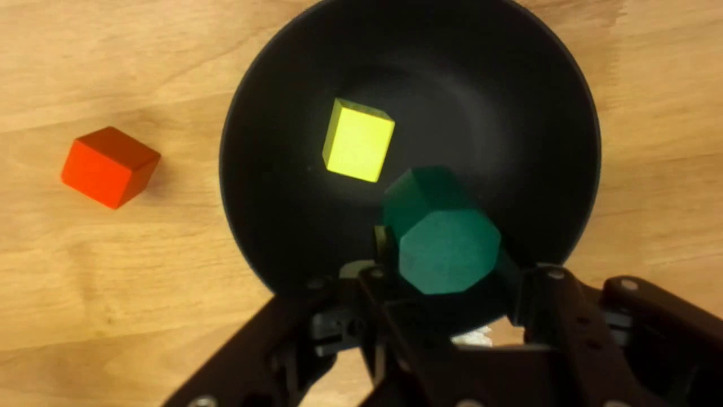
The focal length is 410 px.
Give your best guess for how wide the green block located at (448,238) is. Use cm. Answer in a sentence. Edge to edge, the green block located at (448,238) spans 3.4 centimetres.
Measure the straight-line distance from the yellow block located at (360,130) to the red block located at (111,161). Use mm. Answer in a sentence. The distance from the yellow block located at (360,130) to the red block located at (111,161) is 134 millimetres.
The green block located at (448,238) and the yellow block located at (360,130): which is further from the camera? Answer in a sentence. Between the green block located at (448,238) and the yellow block located at (360,130), the object deeper in the scene is the yellow block.
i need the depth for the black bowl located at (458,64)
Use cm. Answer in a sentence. Along the camera's viewing axis, the black bowl located at (458,64) is 21.7 centimetres out.
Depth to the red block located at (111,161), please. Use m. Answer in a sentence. From where the picture was taken, the red block located at (111,161) is about 0.221 metres away.
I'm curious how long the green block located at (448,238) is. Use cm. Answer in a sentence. Based on the photo, the length of the green block located at (448,238) is estimated at 5.1 centimetres.
